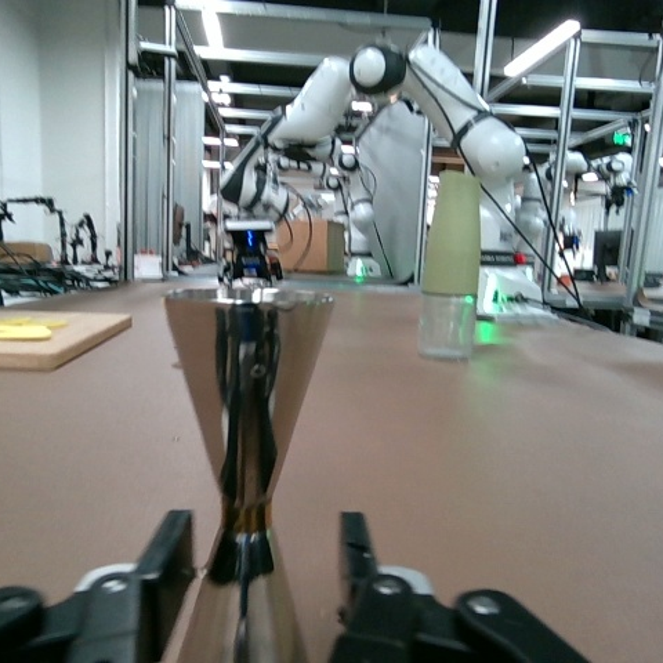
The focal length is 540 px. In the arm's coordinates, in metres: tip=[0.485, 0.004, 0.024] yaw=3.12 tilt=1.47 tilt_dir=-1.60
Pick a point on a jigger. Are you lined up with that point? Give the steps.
Jigger: pixel (246, 344)
Where the gripper would land if it went straight down: (263, 646)
Gap right in the image ≈ -0.002 m
Gap up in the image ≈ -0.040 m (measured parallel to the ground, though from here the point appears above the landing spot)
Image right, in the arm's axes = (cos(yaw), sin(yaw)) = (cos(3.12), sin(3.12)) = (-1.000, 0.022)
Image up, in the arm's axes = (-sin(yaw), cos(yaw)) = (-0.022, -1.000)
Move = gap right × image right + gap up × image up = -0.002 × (-1.000, 0.022) + (-0.040) × (-0.022, -1.000) = (0.003, 0.040) m
New position = tip + move = (0.485, 0.004) + (0.003, 0.040) = (0.488, 0.044) m
Distance to move = √(0.003² + 0.040²) = 0.040 m
Lined up (within 0.02 m)? 0.040 ≥ 0.02, so no
